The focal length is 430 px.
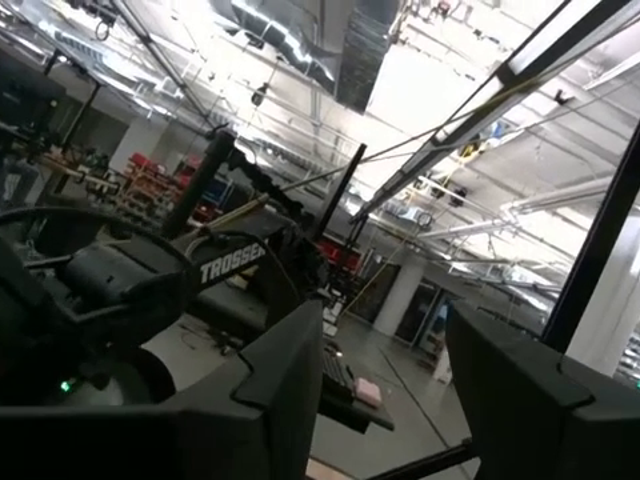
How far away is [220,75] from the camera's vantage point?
4.39 meters

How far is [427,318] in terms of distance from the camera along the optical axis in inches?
183.80

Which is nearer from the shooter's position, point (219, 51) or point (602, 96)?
point (602, 96)

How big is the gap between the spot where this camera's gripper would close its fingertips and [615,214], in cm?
66.9

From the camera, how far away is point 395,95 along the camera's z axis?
341.2 cm

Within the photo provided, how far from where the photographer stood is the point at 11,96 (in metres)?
3.38

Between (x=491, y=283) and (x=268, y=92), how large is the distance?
3085mm

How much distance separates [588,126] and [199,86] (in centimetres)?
353.5

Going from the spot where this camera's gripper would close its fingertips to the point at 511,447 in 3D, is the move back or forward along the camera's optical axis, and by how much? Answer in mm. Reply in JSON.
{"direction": "back", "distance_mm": 38}

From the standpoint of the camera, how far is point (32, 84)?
136.57 inches

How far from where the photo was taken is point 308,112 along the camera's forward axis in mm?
4405

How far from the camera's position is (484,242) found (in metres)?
4.54

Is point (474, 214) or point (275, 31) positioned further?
point (474, 214)

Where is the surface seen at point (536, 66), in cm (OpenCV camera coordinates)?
(80.8, -64.8, 154.8)

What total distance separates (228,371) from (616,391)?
0.06 meters

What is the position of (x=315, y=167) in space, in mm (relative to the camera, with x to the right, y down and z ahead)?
(-41, -772, 4607)

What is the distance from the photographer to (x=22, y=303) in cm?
24.2

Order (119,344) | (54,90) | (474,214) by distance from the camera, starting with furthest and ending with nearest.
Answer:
1. (474,214)
2. (54,90)
3. (119,344)

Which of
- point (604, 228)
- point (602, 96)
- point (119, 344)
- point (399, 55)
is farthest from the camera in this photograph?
point (399, 55)

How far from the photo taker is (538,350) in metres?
0.07

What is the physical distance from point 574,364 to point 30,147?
429.5cm

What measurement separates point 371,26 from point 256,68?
81.19 inches

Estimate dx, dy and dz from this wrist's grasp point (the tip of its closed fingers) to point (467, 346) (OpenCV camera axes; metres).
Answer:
(0.013, 0.002, -0.021)

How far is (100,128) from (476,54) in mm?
3643

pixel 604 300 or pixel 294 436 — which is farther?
pixel 604 300

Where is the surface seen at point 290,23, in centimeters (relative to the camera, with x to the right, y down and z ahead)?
(-21.1, -156.3, 312.2)

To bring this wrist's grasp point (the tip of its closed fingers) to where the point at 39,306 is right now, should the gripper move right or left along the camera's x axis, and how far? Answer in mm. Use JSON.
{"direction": "left", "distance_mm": 174}
